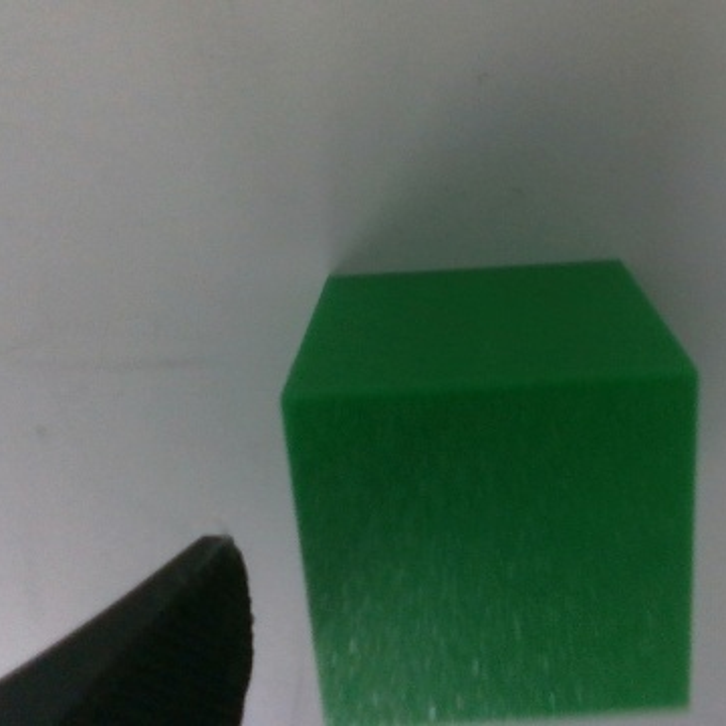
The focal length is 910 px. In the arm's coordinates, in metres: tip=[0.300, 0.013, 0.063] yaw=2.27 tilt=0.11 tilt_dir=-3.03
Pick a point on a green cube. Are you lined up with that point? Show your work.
Green cube: pixel (491, 485)
Spot straight below the gripper: (522, 613)
Gap right in the picture ≈ -0.005 m
Gap up in the picture ≈ 0.022 m
Picture right, in the arm's axes = (cos(yaw), sin(yaw)) = (cos(2.27), sin(2.27)) = (-0.644, 0.765)
Picture up, in the arm's axes = (-sin(yaw), cos(yaw)) = (-0.765, -0.644)
Move = gap right · picture right + gap up · picture up = -0.005 · (-0.644, 0.765) + 0.022 · (-0.765, -0.644) = (-0.014, -0.018) m
Target = tip + move = (0.300, 0.013) + (-0.014, -0.018) = (0.286, -0.005) m
Length of the move = √((-0.014)² + (-0.018)²) = 0.023 m
Lined up (within 0.02 m)? 0.023 ≥ 0.02, so no
